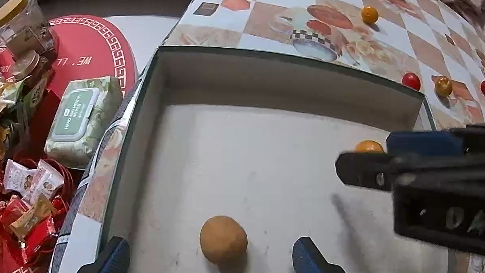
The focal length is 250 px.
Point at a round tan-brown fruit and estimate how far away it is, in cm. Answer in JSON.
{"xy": [223, 240], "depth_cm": 11.5}
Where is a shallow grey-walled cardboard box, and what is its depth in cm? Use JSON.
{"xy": [289, 87], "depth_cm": 16.5}
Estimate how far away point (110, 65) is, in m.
0.446
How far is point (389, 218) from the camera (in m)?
0.136
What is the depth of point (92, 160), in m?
0.173
